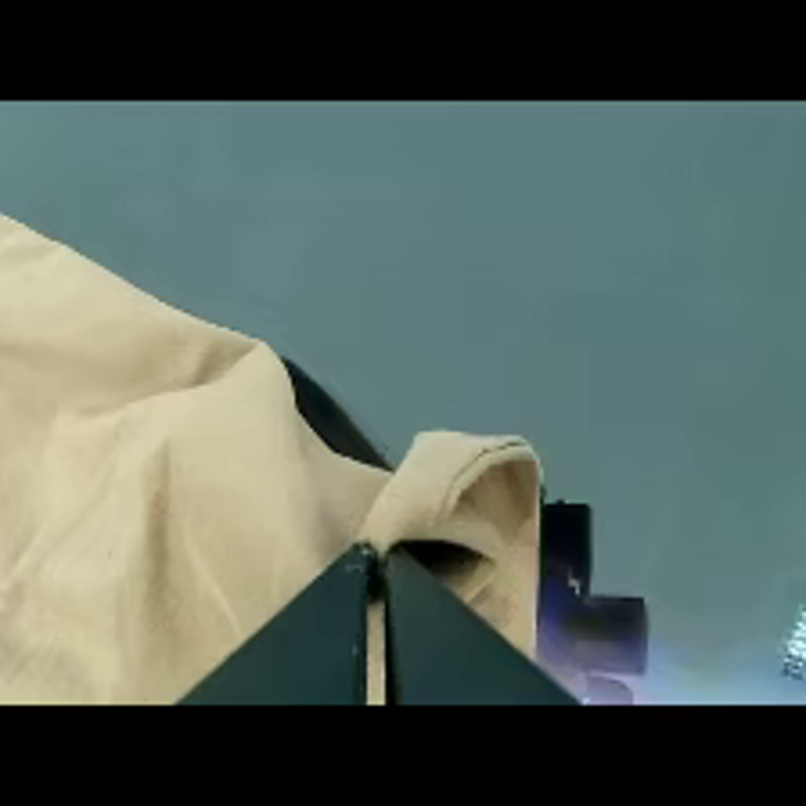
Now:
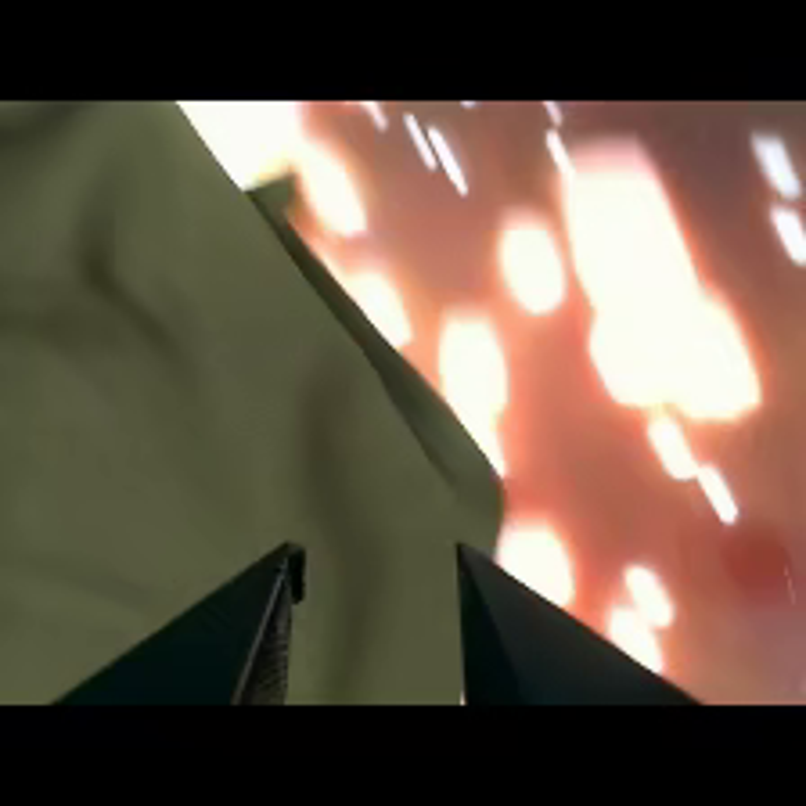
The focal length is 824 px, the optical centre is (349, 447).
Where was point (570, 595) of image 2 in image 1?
out of view
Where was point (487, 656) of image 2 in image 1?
on the gripper
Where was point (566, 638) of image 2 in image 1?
on the gripper
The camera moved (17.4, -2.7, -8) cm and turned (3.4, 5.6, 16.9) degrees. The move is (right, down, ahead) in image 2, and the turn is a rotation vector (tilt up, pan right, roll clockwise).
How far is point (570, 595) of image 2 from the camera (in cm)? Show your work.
Match in image 1: out of view, so can't triangulate
Depth by eye: about 35.1 cm
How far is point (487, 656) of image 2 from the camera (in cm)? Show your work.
Match in image 1: it moves with the camera, so can't triangulate
Depth by eye: about 13.6 cm
